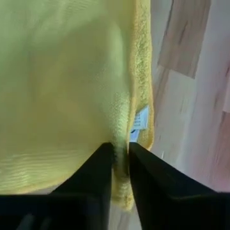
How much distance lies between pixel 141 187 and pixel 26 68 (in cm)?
10.2

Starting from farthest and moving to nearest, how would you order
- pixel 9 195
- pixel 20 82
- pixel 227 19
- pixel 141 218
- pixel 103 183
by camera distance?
pixel 227 19, pixel 20 82, pixel 141 218, pixel 103 183, pixel 9 195

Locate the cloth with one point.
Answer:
(119,138)

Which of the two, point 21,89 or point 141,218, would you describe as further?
point 21,89

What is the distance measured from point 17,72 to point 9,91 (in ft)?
0.043

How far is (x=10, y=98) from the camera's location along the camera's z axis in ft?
0.419

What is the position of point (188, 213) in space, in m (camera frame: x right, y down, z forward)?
(0.017, 0.022, 0.048)

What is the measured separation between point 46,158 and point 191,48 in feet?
0.542

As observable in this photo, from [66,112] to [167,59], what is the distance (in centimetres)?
10.7

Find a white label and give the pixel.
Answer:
(142, 121)

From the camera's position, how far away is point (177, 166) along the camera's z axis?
19.7 cm

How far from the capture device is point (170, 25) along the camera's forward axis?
0.193 metres

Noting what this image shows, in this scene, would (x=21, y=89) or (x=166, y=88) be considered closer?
(x=21, y=89)

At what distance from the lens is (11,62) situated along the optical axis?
12.8 cm

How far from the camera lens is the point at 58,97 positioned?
0.139 m

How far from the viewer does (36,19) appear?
0.133 meters

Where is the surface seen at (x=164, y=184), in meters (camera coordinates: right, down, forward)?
(0.015, 0.021, 0.065)

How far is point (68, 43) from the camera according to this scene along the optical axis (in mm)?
140

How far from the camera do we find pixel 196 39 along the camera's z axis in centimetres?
20.6
